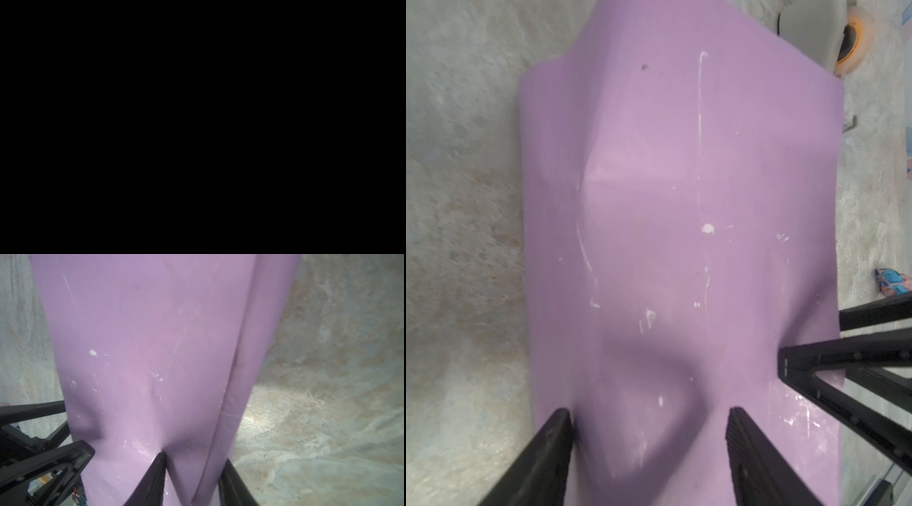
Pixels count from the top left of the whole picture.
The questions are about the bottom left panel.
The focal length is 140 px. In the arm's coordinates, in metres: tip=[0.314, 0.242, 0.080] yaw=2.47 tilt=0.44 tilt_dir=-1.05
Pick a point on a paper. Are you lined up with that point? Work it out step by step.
Paper: pixel (153, 341)
Going straight down, the gripper lands at: (190, 460)
Gap right in the picture ~ -0.014 m
Gap up in the picture ~ 0.073 m
Picture right, in the arm's axes = (cos(yaw), sin(yaw)) = (cos(2.47), sin(2.47)) = (-0.783, 0.622)
Picture up, in the arm's axes = (-sin(yaw), cos(yaw)) = (-0.622, -0.783)
Move = gap right * picture right + gap up * picture up = -0.014 * (-0.783, 0.622) + 0.073 * (-0.622, -0.783) = (-0.034, -0.066) m
Goal = tip + move = (0.314, 0.242) + (-0.034, -0.066) = (0.280, 0.176) m
Distance to move = sqrt((-0.034)**2 + (-0.066)**2) = 0.074 m
Lined up (within 0.02 m)? 0.074 >= 0.02, so no
